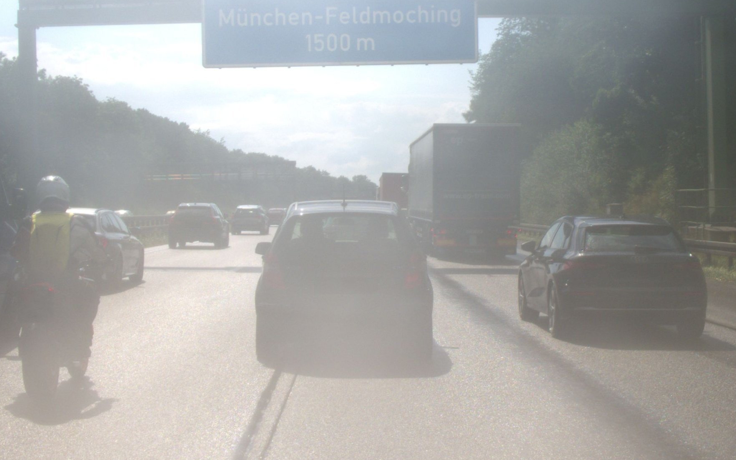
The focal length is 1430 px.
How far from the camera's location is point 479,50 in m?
41.3

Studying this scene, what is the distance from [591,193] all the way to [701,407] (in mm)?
63359

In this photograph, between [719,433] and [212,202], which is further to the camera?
[212,202]

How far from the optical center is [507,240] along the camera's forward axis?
41.6m

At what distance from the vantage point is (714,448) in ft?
29.9

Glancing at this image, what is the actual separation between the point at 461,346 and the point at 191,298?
8703 millimetres

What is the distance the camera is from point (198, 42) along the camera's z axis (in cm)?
4129

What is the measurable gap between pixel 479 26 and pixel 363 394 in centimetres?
3072

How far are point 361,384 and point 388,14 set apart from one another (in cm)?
3006

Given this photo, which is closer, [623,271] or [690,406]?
[690,406]

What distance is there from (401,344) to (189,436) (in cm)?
455

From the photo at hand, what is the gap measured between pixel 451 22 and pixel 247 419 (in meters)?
32.3

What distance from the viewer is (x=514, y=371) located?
43.9 ft

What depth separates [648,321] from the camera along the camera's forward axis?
1571 cm

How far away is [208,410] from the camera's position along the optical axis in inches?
411

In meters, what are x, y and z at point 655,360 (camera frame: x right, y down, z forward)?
(2.82, 1.27, 14.04)

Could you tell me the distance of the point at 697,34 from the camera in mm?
49759

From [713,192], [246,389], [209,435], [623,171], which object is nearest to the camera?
[209,435]

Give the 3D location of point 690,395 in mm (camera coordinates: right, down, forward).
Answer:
(2593, 1318, 11499)

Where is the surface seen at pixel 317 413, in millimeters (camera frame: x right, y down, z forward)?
(-370, 1334, 10437)

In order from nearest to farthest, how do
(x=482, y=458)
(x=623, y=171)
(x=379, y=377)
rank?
1. (x=482, y=458)
2. (x=379, y=377)
3. (x=623, y=171)

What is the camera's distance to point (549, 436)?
950cm

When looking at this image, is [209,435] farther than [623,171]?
No
